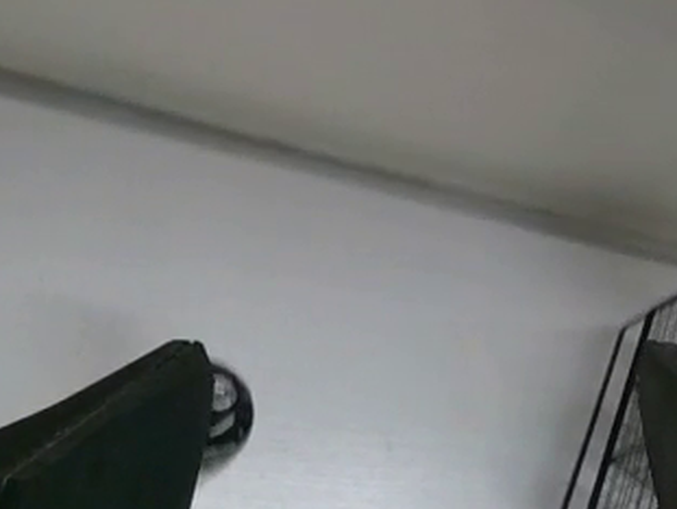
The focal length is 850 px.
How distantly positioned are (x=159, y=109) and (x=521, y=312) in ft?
1.080

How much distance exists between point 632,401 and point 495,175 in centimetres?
22.9

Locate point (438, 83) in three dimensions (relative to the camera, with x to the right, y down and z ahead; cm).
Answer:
(7.4, -12.5, 62.1)

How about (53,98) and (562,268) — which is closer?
(53,98)

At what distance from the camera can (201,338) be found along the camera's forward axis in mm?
591

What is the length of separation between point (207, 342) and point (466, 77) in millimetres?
262

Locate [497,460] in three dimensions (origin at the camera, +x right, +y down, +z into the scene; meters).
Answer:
(0.122, 0.157, 0.640)

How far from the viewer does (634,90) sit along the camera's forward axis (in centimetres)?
62.2

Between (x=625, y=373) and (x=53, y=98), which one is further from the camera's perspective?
(x=625, y=373)

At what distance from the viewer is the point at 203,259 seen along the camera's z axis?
0.616 metres

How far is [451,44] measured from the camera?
0.585 metres

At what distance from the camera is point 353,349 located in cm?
63.2

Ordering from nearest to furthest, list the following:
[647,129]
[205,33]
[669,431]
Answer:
[669,431] → [205,33] → [647,129]

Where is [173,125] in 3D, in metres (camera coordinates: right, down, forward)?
(-0.120, -0.095, 0.653)

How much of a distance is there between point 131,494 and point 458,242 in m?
0.611

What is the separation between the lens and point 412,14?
56.1cm

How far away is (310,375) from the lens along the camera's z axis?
61.0cm

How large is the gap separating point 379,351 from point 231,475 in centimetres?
14.5

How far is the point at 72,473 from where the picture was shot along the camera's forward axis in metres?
0.100

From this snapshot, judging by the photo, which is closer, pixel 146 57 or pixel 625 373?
pixel 146 57

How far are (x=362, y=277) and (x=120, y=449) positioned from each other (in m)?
0.551

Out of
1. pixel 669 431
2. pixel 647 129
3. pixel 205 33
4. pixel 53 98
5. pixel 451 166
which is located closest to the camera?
pixel 669 431

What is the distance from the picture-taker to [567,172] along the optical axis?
2.376 feet
